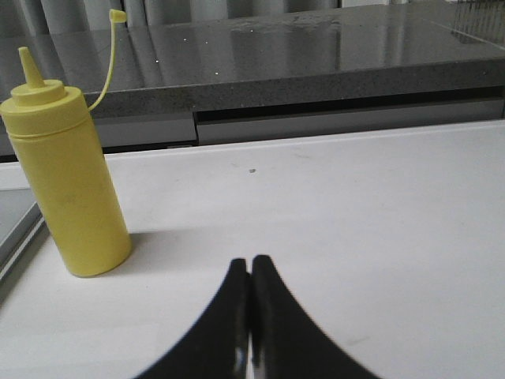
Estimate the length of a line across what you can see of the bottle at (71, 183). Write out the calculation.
True span ≈ 20.0 cm
Edge pixels: (19, 49), (106, 271)
Apparent span = sqrt((106 - 19)^2 + (271 - 49)^2) = 238 px
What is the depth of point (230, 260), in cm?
37.1
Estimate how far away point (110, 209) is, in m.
0.351
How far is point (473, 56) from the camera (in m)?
0.551
